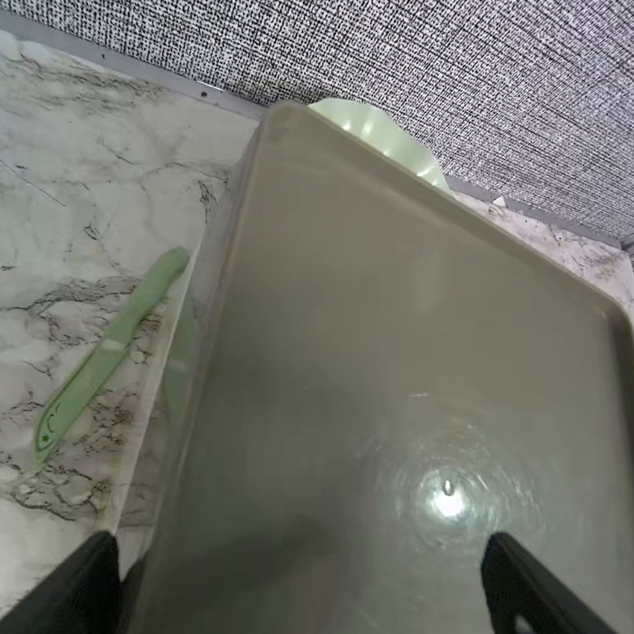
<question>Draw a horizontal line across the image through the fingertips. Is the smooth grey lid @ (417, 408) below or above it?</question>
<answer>Above</answer>
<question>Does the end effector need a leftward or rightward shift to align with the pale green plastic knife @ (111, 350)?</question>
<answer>Left</answer>
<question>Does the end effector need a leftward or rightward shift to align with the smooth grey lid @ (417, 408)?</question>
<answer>Right</answer>
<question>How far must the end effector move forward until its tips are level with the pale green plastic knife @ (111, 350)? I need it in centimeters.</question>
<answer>18.0 cm</answer>
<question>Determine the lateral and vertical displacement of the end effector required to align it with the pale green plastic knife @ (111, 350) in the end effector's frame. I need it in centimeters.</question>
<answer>12.5 cm left, then 5.7 cm down</answer>
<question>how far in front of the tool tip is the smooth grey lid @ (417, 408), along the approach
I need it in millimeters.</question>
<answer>47 mm</answer>
